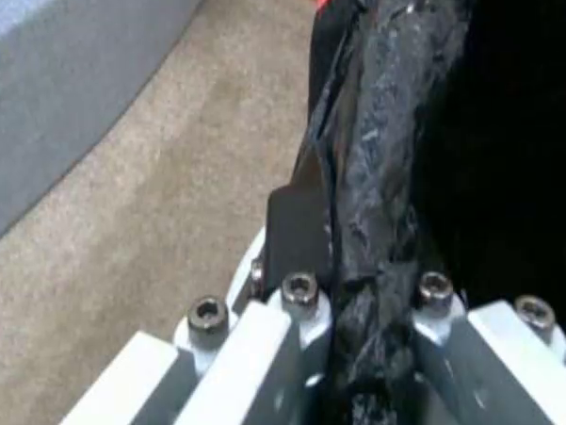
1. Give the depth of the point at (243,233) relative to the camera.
54.4 centimeters.
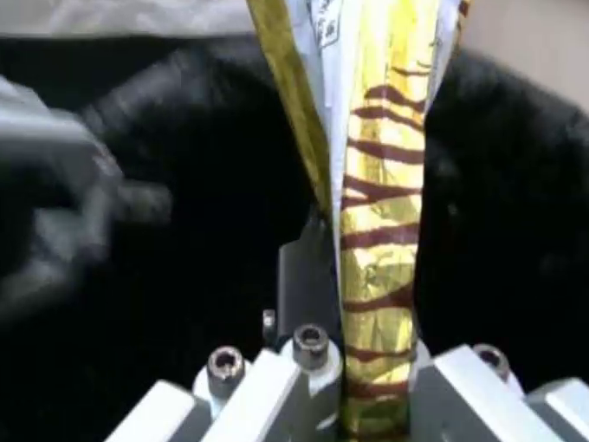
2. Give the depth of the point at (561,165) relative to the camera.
16.5 centimeters.
